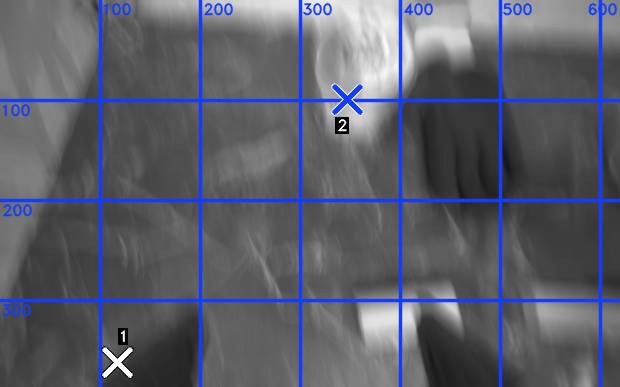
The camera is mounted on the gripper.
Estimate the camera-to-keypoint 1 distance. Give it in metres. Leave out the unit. 0.193
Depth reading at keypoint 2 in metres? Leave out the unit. 0.178
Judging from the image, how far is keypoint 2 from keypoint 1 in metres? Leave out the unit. 0.295
